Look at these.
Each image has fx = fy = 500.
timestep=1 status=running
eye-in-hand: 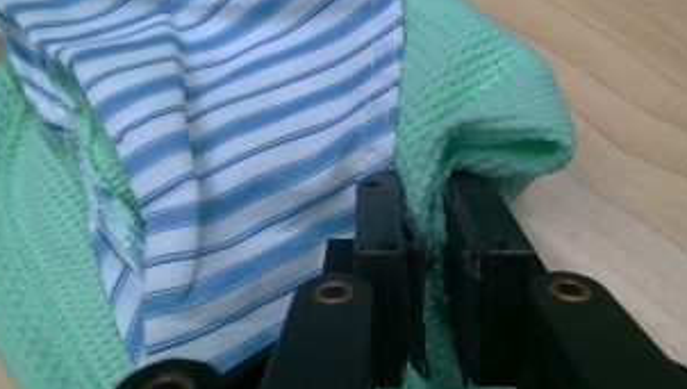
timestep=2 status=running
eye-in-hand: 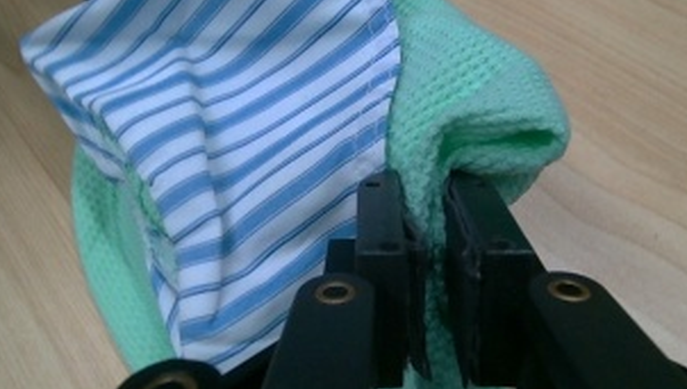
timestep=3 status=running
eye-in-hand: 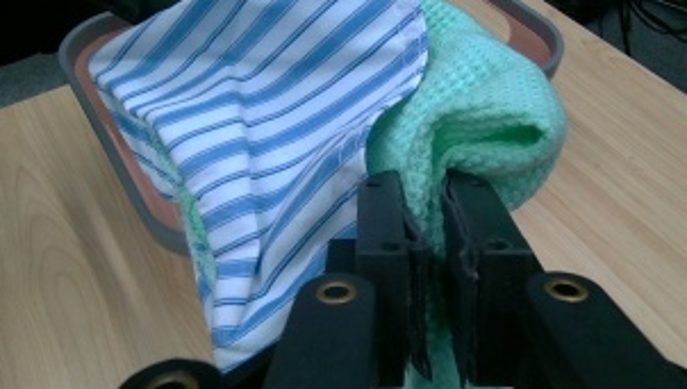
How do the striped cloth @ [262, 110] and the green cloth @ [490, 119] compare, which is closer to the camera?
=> green cloth
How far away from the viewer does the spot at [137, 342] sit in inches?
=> 11.3
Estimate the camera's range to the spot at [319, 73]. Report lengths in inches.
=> 5.0
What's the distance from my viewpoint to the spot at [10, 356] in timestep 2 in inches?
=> 6.0
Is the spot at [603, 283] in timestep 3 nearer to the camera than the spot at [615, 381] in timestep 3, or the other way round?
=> spot at [615, 381] in timestep 3
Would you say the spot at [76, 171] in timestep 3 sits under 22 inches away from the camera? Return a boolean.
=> True
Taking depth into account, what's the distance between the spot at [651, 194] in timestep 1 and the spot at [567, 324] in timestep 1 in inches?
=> 3.0
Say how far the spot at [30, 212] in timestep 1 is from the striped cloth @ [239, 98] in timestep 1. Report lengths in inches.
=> 2.0
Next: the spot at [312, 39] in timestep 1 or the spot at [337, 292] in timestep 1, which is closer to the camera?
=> spot at [337, 292] in timestep 1
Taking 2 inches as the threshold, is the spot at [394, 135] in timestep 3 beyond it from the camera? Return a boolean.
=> True
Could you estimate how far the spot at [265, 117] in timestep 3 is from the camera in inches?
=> 5.2
